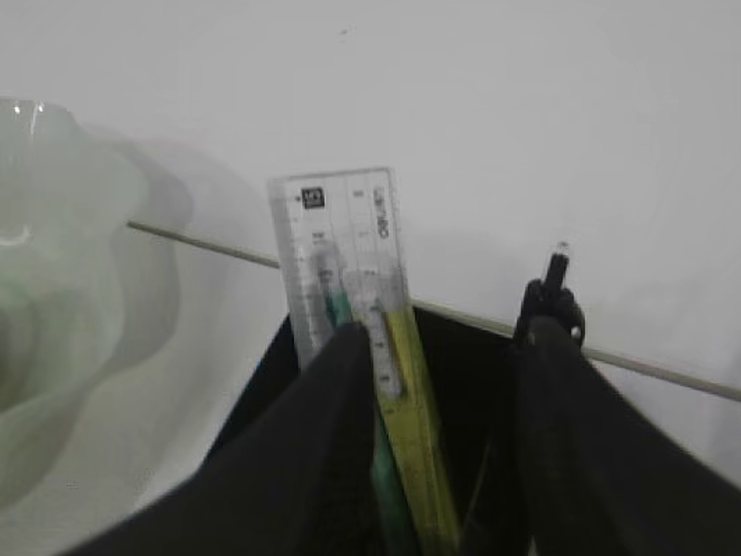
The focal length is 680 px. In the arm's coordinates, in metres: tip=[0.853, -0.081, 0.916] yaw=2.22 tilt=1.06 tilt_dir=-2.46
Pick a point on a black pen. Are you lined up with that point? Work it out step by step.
Black pen: at (552, 290)
Going straight down, the gripper lands at: (456, 470)
Gap right in the image ≈ 0.025 m
Gap up in the image ≈ 0.024 m
Image right, in the arm's axes = (cos(yaw), sin(yaw)) = (cos(2.22), sin(2.22)) = (-0.605, 0.797)
Image up, in the arm's axes = (-sin(yaw), cos(yaw)) = (-0.797, -0.605)
Move = gap right × image right + gap up × image up = 0.025 × (-0.605, 0.797) + 0.024 × (-0.797, -0.605) = (-0.034, 0.005) m
Target = tip + move = (0.853, -0.081) + (-0.034, 0.005) = (0.819, -0.076) m
Length of the move = √((-0.034)² + 0.005²) = 0.034 m
Lined up (within 0.02 m)? 0.034 ≥ 0.02, so no
